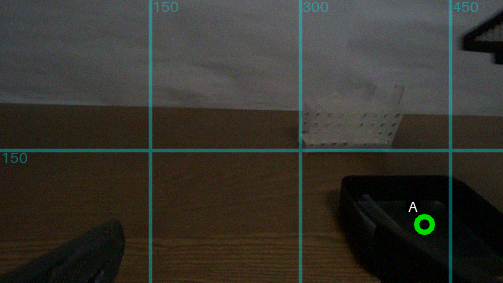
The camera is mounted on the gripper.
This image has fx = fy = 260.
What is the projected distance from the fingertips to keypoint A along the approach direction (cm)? About 20.0 cm.
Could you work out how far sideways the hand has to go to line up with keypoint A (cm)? Right 22.9 cm.
